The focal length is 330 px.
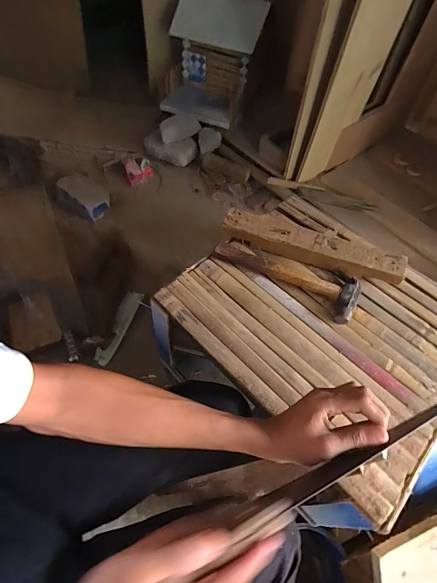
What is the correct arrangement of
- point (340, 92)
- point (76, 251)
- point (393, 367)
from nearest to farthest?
point (393, 367) → point (340, 92) → point (76, 251)

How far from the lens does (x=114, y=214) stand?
1121mm

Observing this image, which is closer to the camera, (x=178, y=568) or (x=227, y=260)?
(x=178, y=568)

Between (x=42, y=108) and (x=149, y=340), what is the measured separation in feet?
4.07

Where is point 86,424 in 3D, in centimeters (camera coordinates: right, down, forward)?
(-13.3, 13.4, 32.9)

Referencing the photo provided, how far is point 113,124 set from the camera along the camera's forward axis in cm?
151.0

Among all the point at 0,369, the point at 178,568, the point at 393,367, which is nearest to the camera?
the point at 178,568

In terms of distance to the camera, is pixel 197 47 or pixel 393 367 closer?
pixel 393 367

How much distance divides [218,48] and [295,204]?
3.111 ft

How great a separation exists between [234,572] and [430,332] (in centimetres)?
43.3

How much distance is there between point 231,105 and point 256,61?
0.17 metres

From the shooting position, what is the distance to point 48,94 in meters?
1.46

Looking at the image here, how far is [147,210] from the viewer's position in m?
1.15

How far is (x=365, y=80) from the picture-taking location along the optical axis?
3.249ft

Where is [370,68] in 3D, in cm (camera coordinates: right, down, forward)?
(44.8, -65.6, 96.4)

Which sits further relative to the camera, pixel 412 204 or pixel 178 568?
pixel 412 204

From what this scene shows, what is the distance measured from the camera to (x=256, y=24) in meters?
1.11

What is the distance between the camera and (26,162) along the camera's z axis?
1319mm

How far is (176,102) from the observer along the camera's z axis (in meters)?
1.35

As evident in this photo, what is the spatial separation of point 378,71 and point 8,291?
1.22m

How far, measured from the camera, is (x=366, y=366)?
0.47 metres

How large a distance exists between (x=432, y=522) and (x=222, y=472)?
1.288 ft

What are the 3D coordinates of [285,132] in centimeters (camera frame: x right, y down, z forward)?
(24.4, -57.8, 119.4)
